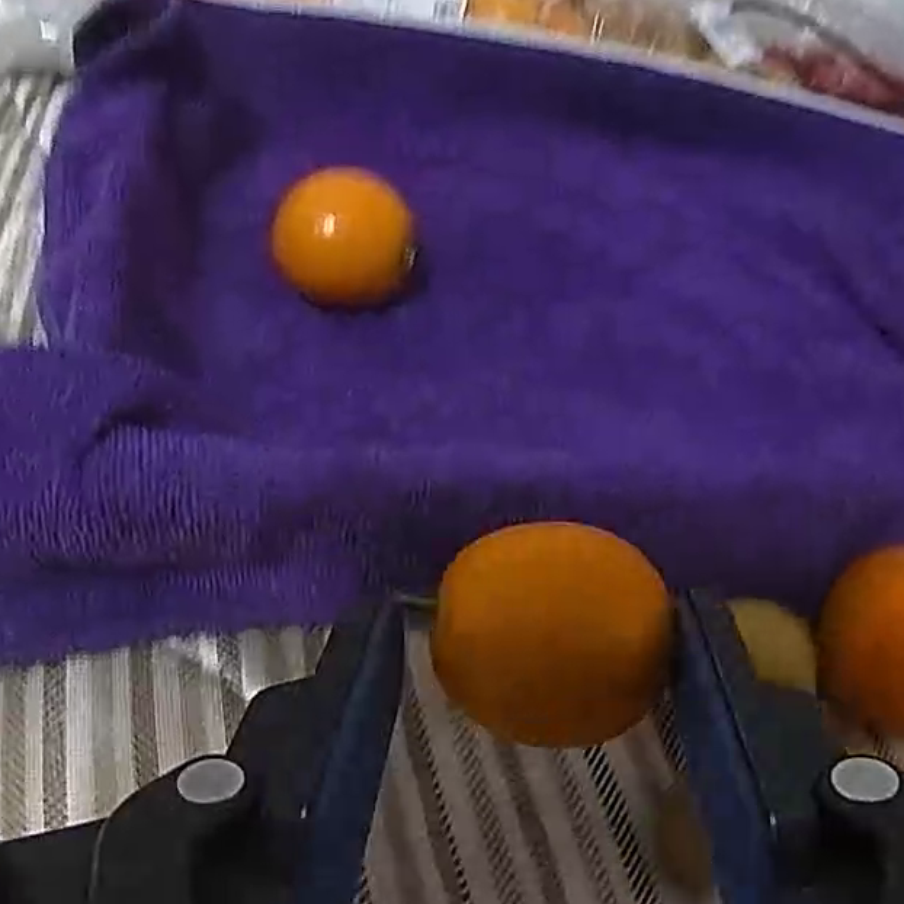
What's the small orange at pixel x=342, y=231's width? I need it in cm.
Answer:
approx. 3.4 centimeters
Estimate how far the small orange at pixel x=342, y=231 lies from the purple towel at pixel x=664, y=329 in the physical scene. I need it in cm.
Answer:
approx. 9.6 centimeters
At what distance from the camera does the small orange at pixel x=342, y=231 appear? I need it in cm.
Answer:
approx. 20.4 centimeters
